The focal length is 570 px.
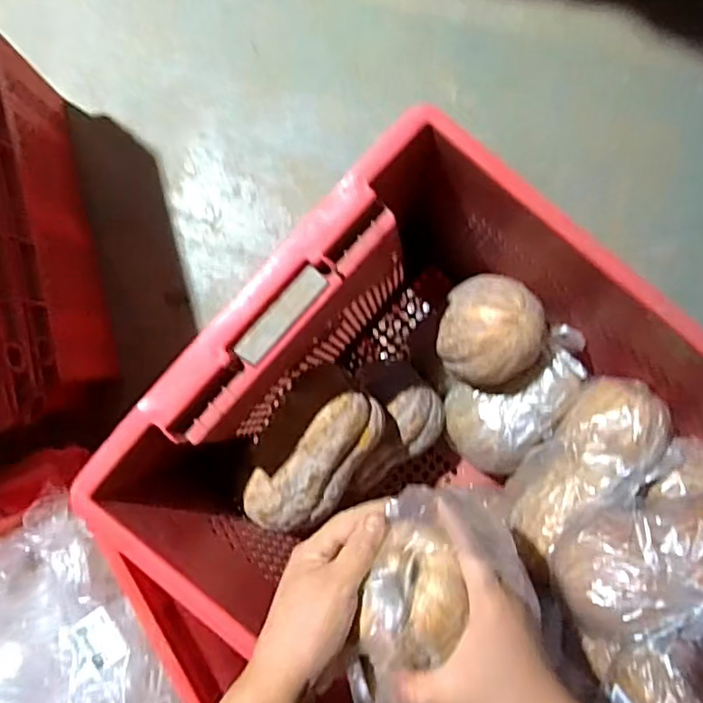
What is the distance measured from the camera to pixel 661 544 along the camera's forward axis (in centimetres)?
46.9

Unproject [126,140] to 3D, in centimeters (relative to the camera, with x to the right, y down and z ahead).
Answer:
(-39.7, -38.6, 108.7)

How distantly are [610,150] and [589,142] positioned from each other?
0.05 m

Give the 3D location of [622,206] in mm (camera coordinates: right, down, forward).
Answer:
(588, -312, 1152)

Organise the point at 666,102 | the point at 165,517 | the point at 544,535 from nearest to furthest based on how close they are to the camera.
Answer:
the point at 165,517 < the point at 544,535 < the point at 666,102

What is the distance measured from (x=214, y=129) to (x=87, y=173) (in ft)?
0.78

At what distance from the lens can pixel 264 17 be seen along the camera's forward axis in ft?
3.53

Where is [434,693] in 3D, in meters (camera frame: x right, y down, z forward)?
(0.054, 0.209, 0.350)

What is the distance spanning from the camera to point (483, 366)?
573 millimetres

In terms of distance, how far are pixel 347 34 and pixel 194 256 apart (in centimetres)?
50.0

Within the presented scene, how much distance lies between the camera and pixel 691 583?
45.0 cm

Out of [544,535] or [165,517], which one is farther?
[544,535]

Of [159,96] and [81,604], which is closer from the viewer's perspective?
[81,604]

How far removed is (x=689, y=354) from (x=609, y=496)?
17.1 cm

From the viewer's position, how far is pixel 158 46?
1.09m

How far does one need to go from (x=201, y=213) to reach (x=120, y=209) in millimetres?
144

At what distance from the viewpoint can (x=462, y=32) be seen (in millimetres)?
1110

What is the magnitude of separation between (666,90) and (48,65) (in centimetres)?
116.9

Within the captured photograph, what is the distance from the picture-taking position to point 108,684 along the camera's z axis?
2.273ft

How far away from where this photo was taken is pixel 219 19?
108.2 centimetres

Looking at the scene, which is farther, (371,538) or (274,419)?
(274,419)

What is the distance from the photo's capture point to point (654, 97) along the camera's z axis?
42.05 inches

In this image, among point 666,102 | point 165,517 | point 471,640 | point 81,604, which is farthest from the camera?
point 666,102
